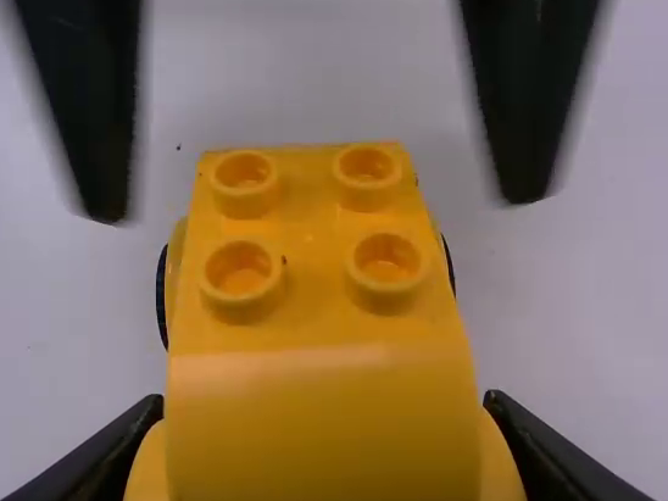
[request] How far would I have to move to get from the studs at (243, 270) to the point at (572, 145) in a straight line? [inches]
[reply] 5.8
[request] please estimate depth for the point at (187, 73)
[inches]
[reply] 7.7
[request] Could you figure out which of the point at (572, 145) and the studs at (243, 270) is farther away?
[reply] point at (572, 145)
